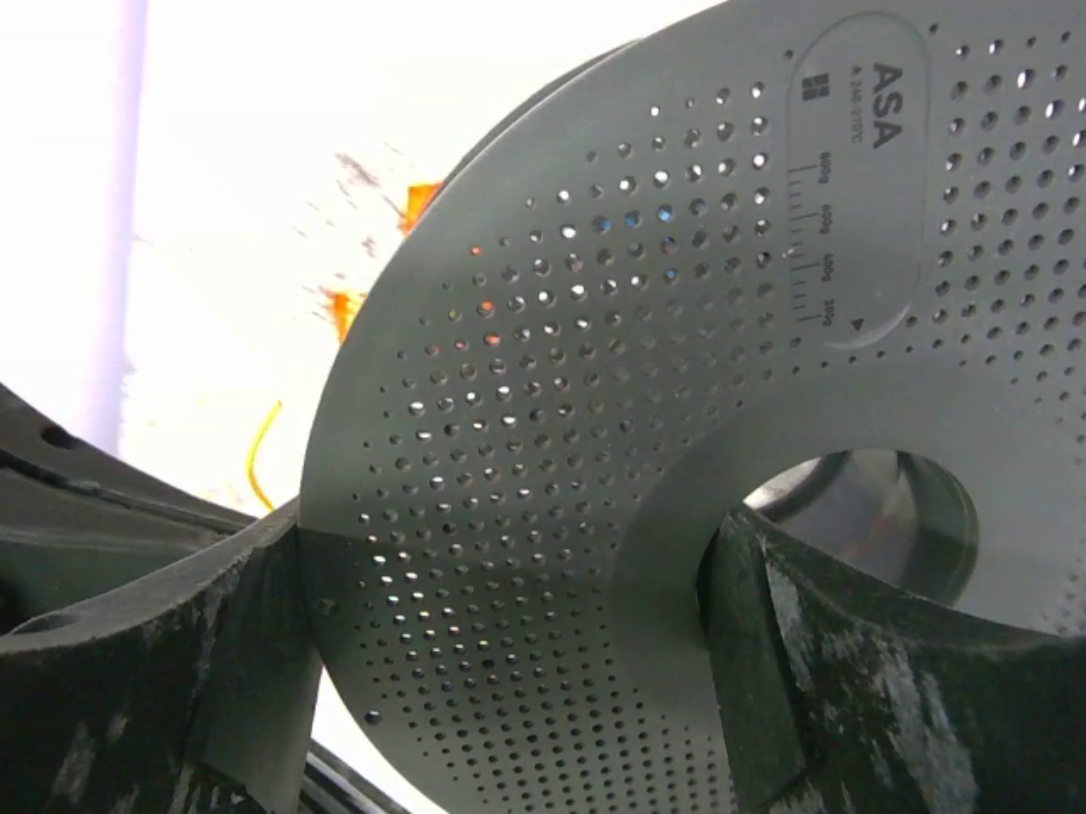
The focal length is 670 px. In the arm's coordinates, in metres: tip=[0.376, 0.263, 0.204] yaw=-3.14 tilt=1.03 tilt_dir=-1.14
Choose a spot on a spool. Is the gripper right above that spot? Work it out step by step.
Spool: pixel (594, 426)
Where the gripper would land: (520, 498)
Offset right in the picture ≈ 0.037 m
Offset up in the picture ≈ 0.016 m
Picture right, in the arm's axes = (cos(yaw), sin(yaw)) = (cos(-3.14), sin(-3.14)) = (-1.000, -0.002)
Picture up, in the arm's axes = (-sin(yaw), cos(yaw)) = (0.002, -1.000)
Move = offset right × picture right + offset up × picture up = 0.037 × (-1.000, -0.002) + 0.016 × (0.002, -1.000) = (-0.037, -0.016) m
Target = tip + move = (0.376, 0.263) + (-0.037, -0.016) = (0.339, 0.247) m
Length of the move = √((-0.037)² + (-0.016)²) = 0.040 m
Lined up (within 0.02 m)? 0.040 ≥ 0.02, so no
